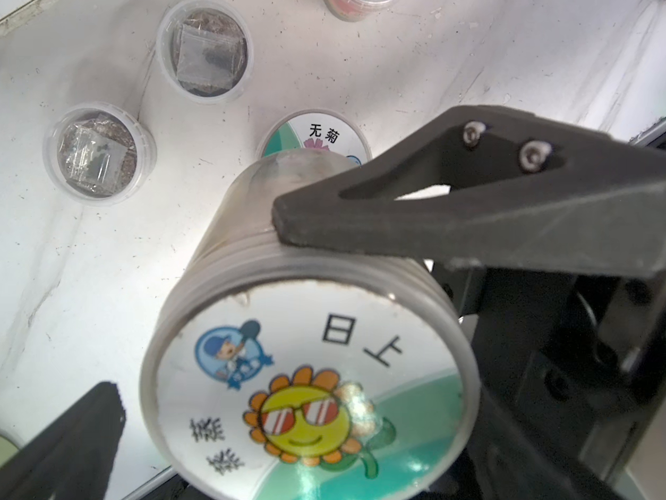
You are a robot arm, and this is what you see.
Q: Measure the gap from the fingertips to the jar at column 308, row 383.
A: Roughly 0.7 in
